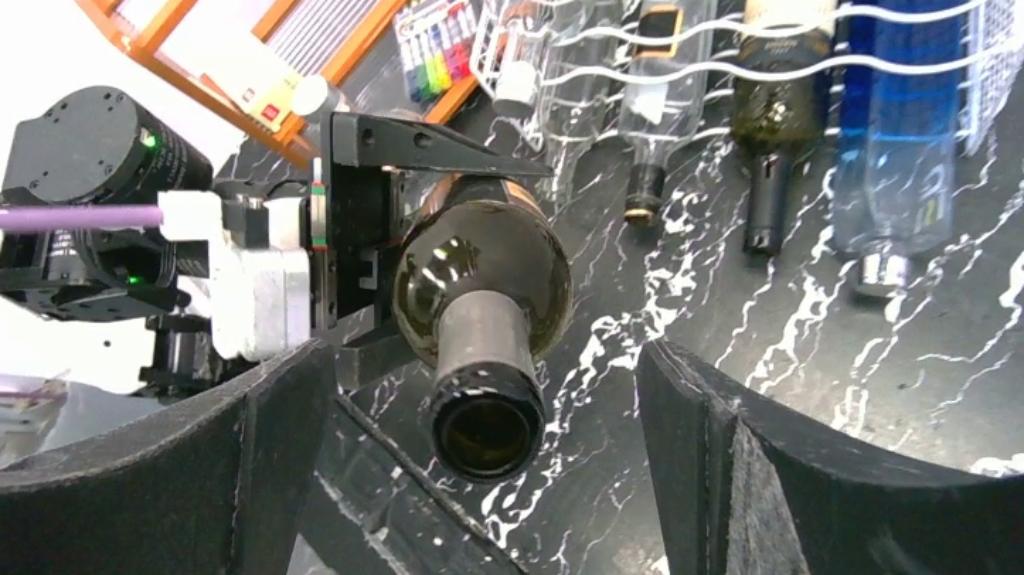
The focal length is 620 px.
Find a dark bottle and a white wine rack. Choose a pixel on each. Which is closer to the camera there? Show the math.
Dark bottle: at (482, 286), depth ≈ 21.0 cm
White wine rack: at (1000, 4), depth ≈ 38.6 cm
Compare the depths: 21.0 < 38.6
Answer: dark bottle
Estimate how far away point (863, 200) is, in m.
0.427
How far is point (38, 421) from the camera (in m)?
0.799
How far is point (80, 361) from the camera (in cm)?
49.6
